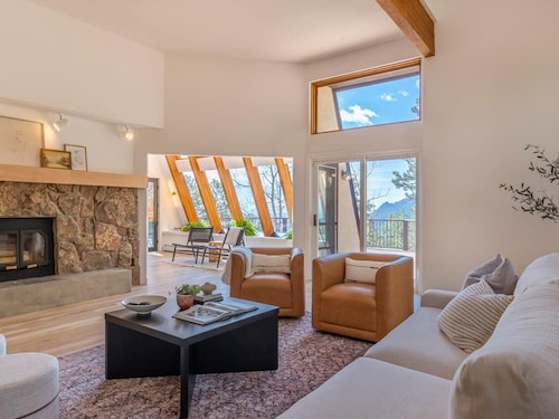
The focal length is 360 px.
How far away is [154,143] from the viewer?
5.63 m

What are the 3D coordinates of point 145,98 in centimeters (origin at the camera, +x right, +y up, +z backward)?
(-201, 167, -543)

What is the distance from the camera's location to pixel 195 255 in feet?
27.9

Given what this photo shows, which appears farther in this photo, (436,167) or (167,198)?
(167,198)

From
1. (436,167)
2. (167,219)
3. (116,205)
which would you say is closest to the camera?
(436,167)

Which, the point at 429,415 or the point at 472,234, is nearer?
the point at 429,415

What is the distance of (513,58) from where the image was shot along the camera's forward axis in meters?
3.91

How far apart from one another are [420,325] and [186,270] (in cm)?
550

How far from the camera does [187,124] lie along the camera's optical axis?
5686 millimetres

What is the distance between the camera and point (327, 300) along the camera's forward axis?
333cm

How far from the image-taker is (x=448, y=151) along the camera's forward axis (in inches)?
169

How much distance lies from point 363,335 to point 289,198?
5890 mm

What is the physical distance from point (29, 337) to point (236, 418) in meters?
2.38

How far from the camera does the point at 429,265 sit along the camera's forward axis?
4400 millimetres

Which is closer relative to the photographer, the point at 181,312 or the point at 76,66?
the point at 181,312

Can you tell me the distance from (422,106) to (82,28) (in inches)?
175

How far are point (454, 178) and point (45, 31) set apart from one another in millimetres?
5148

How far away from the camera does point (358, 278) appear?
3.61 m

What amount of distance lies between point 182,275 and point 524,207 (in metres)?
5.28

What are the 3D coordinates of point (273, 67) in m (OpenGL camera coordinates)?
(-0.10, 2.26, -5.76)

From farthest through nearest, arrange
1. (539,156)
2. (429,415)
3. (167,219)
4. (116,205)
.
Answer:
(167,219)
(116,205)
(539,156)
(429,415)

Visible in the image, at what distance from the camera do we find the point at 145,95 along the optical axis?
5.43 meters

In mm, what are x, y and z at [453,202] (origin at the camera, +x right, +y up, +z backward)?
(2042, 79, -4264)
